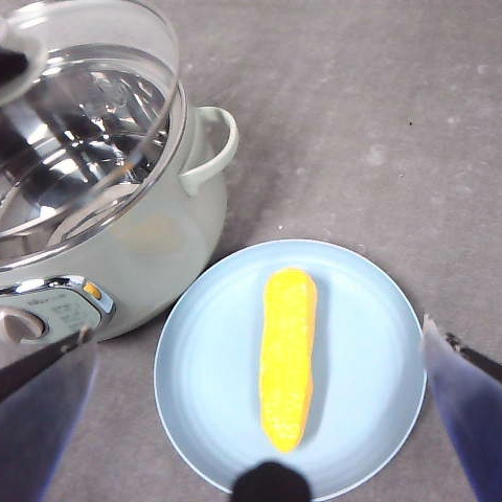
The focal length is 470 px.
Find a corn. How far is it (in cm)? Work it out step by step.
Position in the image: (289, 357)
Edges: (282, 452), (291, 268)
Span in pixels = sqrt((291 - 282)^2 + (452 - 268)^2) = 184 px
Actual span: about 13.2 cm
Depth = focal length * actual span / span in pixels = 470 * 13.2 / 184 = 33.7 cm
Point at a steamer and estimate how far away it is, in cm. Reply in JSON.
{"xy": [173, 241], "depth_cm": 35.3}
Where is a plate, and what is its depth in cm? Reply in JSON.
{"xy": [370, 315], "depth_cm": 37.2}
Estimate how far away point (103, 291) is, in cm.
33.4
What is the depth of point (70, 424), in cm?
11.4
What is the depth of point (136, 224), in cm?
31.8
